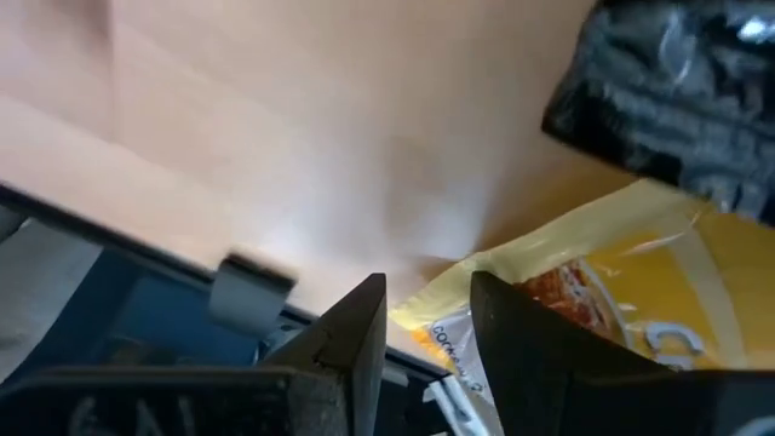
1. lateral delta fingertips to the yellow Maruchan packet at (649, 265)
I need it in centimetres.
right 4.6 cm
